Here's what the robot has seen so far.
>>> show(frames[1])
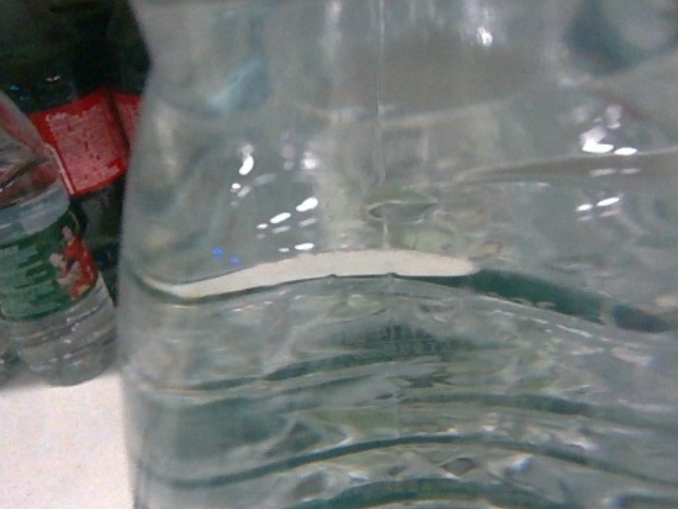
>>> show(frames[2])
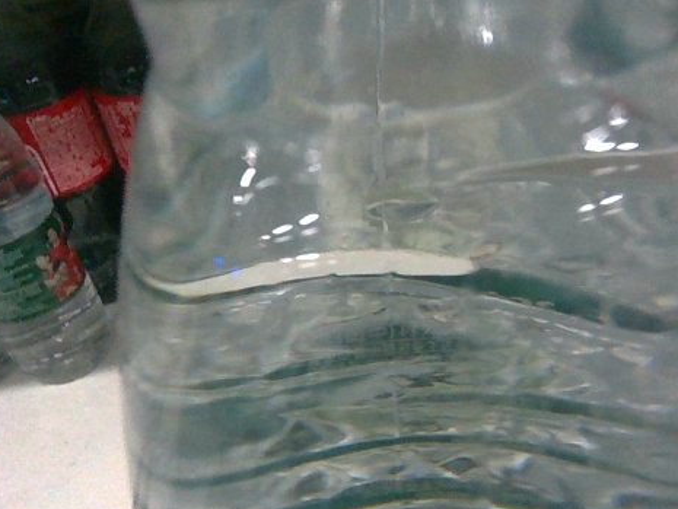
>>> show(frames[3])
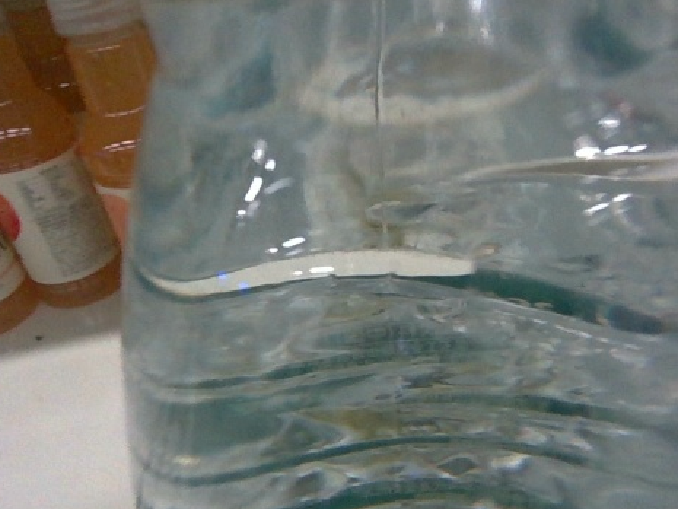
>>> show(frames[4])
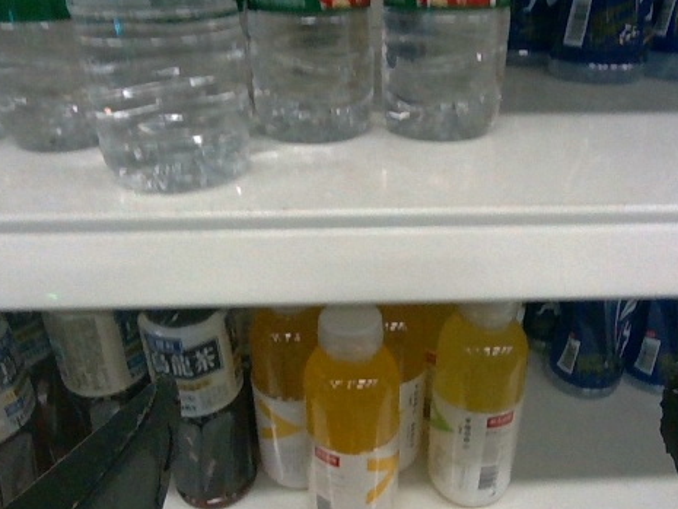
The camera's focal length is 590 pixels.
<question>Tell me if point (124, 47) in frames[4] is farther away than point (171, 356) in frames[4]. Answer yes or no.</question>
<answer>no</answer>
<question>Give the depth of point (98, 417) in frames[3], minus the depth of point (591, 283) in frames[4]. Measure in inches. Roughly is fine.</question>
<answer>4in</answer>
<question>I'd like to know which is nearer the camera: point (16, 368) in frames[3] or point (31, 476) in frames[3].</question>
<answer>point (31, 476) in frames[3]</answer>
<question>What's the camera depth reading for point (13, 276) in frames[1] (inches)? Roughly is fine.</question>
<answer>approx. 13in</answer>
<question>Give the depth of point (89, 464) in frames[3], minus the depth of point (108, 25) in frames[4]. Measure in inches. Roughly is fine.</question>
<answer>3in</answer>
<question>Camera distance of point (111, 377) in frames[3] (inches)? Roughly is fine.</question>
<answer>approx. 13in</answer>
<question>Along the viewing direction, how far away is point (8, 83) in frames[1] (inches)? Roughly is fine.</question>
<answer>approx. 13in</answer>
